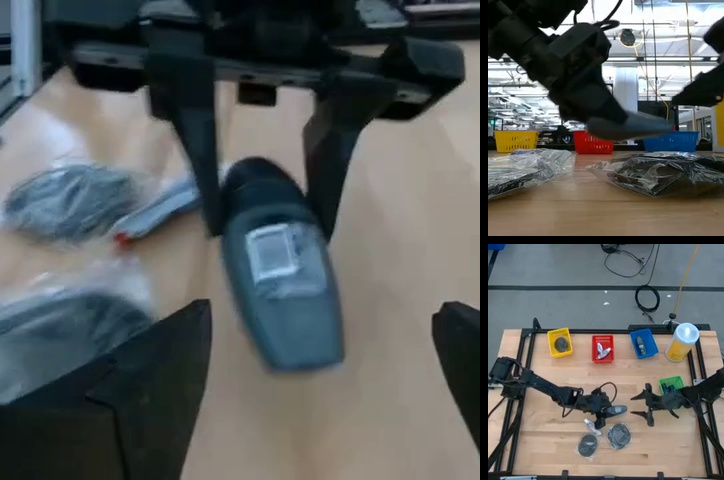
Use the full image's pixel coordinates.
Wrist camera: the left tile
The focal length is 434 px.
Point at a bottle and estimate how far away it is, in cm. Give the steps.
Pixel: (278, 279)
Edges: (229, 281), (327, 249)
Size in the image = √((327 - 229)² + (281 - 249)²) = 103 px
Physical size ≈ 3.8 cm
Depth = focal length × physical size / size in the image = 434 × 3.8 / 103 = 16.0 cm
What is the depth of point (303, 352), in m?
0.14
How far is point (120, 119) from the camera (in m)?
0.42
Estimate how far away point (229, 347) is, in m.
0.21
